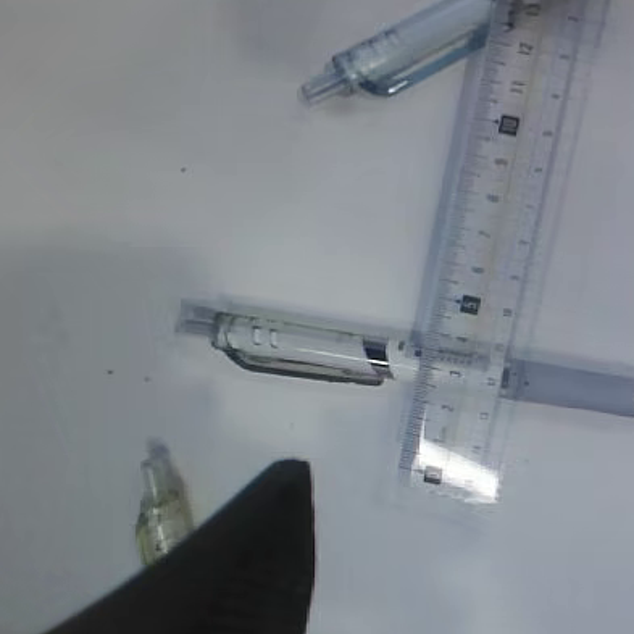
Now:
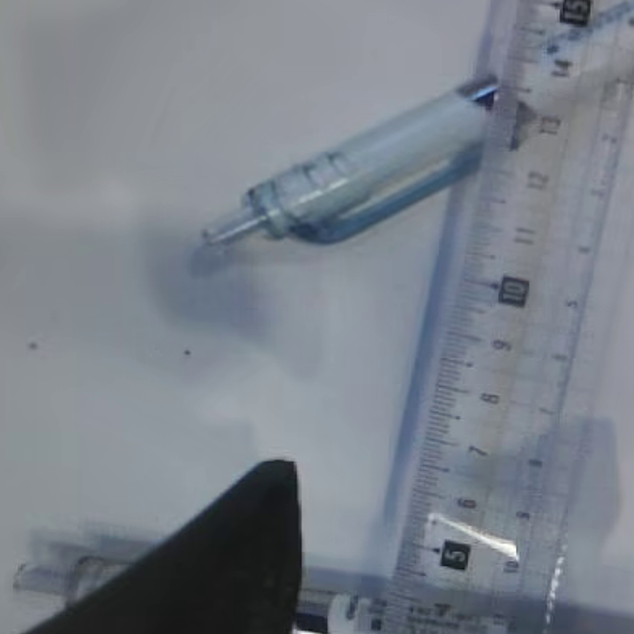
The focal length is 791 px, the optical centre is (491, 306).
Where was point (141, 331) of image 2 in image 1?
[257, 159]
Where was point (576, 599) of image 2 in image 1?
[552, 344]
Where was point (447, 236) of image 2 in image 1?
[465, 92]
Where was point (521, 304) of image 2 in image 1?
[514, 133]
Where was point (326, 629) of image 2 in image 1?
[385, 358]
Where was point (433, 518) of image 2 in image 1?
[455, 279]
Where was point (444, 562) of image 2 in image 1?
[463, 309]
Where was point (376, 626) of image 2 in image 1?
[418, 354]
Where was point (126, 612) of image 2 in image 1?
on the gripper
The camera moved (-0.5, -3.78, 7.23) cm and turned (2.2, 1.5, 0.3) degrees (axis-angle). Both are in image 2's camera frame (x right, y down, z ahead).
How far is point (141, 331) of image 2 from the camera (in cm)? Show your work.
Same point in image 1: (257, 159)
Lens distortion: small
Without the rotation = (257, 159) rotated by (-2.2, -1.5, -0.3) degrees = (235, 190)
Disparity in y = 190 − 331 = -141 px
Pixels from centre = 190 − 306 = -116 px
Depth = (focal length × move down − pixels from centre × move ahead) ÷ disparity = (791 × (-3.78) − (-116) × 7.23) ÷ (-141) = (-2989.98 − (-838.68)) ÷ (-141) = -2151.3 ÷ (-141) = 15.3 cm
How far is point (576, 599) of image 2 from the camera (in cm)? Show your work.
Same point in image 1: (552, 344)
Lens distortion: small
Without the rotation = (552, 344) rotated by (-2.2, -1.5, -0.3) degrees = (532, 374)
Disparity in y = 374 − 599 = -225 px
Pixels from centre = 374 − 306 = 68 px
Depth = (focal length × move down − pixels from centre × move ahead) ÷ disparity = (791 × (-3.78) − 68 × 7.23) ÷ (-225) = (-2989.98 − 491.64) ÷ (-225) = -3481.62 ÷ (-225) = 15.5 cm
